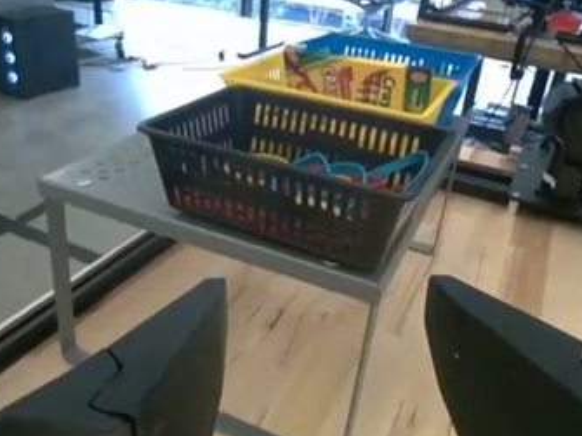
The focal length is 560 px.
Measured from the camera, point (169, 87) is 384 centimeters away.
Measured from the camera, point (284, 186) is 28 centimeters away.
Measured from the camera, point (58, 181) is 36 centimeters away.
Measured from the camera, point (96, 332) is 46 centimeters away.
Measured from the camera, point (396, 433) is 40 centimeters away.
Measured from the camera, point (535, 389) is 7 centimeters away.
